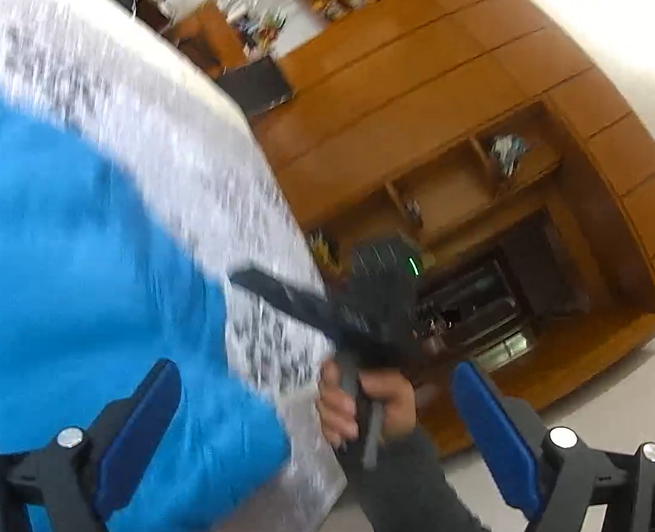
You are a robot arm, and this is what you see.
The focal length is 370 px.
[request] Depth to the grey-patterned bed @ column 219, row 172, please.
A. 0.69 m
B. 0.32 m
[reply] A. 0.69 m
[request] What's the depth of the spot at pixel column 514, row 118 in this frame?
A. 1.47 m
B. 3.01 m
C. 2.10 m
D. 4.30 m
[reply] A. 1.47 m
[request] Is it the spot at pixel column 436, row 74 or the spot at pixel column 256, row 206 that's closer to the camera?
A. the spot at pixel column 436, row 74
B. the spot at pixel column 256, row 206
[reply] B. the spot at pixel column 256, row 206
